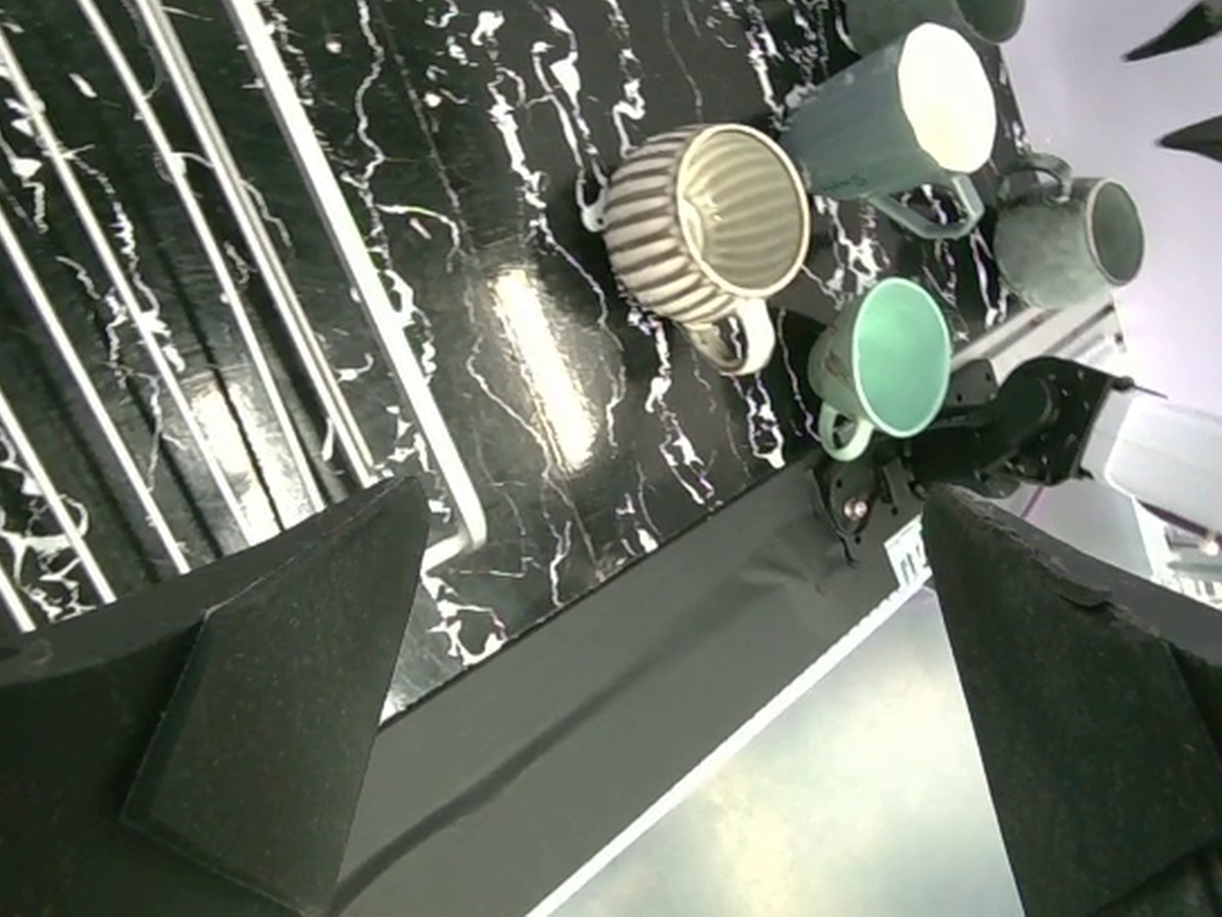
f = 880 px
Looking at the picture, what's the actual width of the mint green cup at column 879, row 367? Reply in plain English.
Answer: Measured across, the mint green cup at column 879, row 367 comes to 9.4 centimeters.
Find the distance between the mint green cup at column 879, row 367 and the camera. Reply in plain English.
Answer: The distance between the lens and the mint green cup at column 879, row 367 is 54.8 centimeters.
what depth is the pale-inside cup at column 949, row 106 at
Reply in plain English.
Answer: The pale-inside cup at column 949, row 106 is at a depth of 48.8 centimeters.
